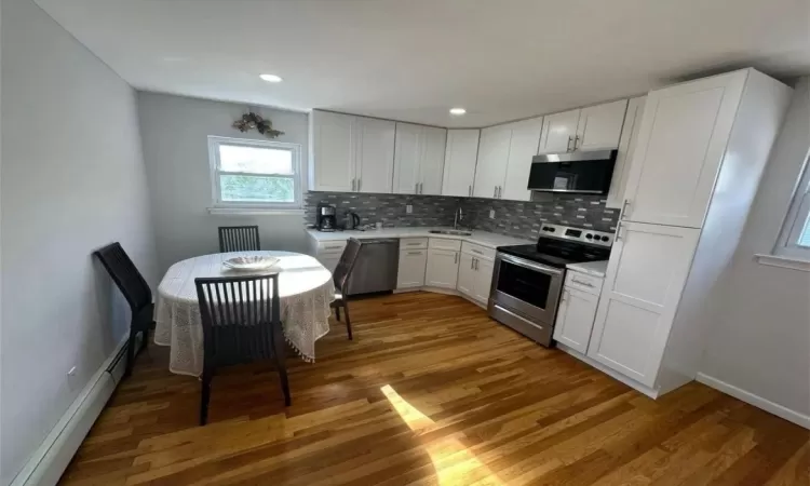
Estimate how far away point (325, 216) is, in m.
3.832
